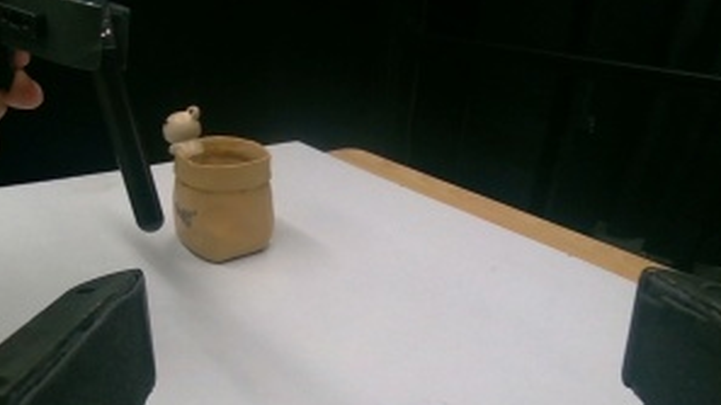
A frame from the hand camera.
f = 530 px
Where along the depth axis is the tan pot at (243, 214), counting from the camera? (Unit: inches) 15.4in.
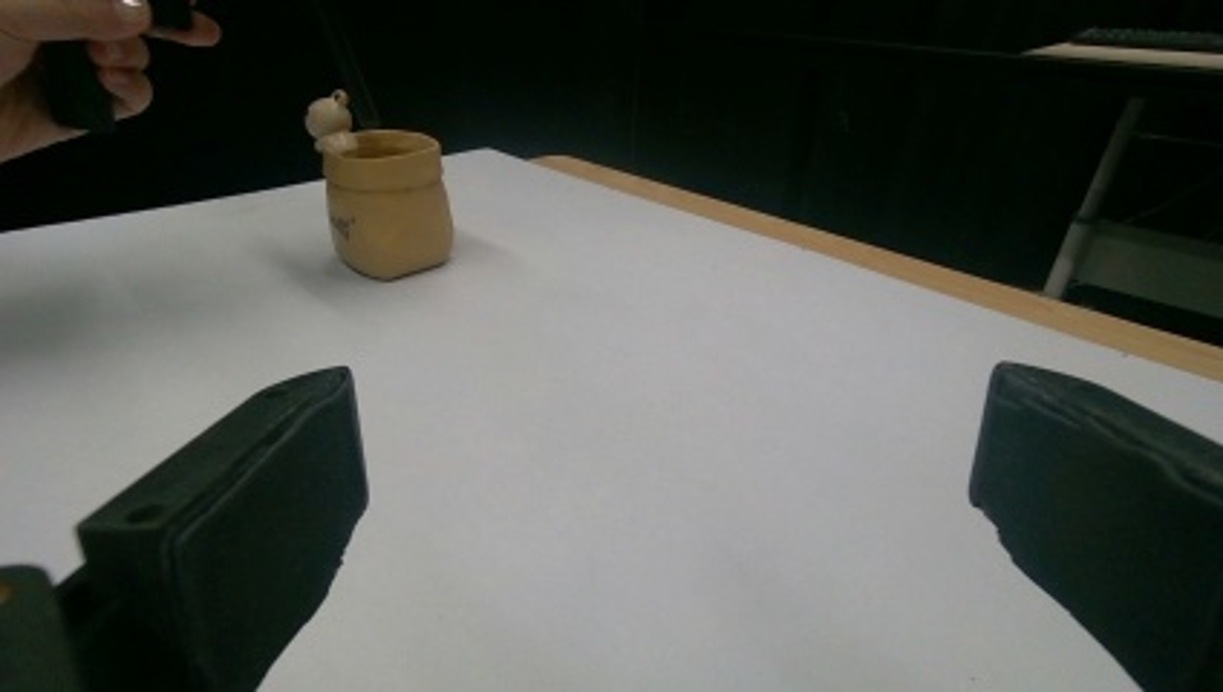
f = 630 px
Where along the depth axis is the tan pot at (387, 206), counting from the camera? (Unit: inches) 14.9in.
